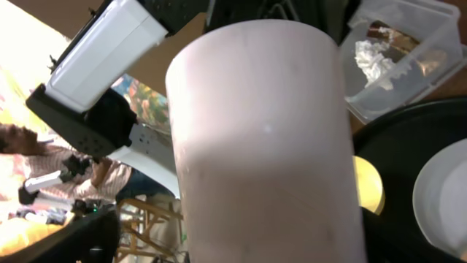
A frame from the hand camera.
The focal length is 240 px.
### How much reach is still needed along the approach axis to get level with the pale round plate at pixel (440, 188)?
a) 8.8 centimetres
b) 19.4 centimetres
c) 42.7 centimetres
b

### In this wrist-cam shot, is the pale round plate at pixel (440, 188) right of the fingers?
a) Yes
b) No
a

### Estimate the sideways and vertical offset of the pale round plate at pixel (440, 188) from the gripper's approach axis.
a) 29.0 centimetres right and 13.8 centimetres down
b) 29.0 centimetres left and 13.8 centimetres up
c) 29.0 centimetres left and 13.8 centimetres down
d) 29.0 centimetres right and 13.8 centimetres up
a

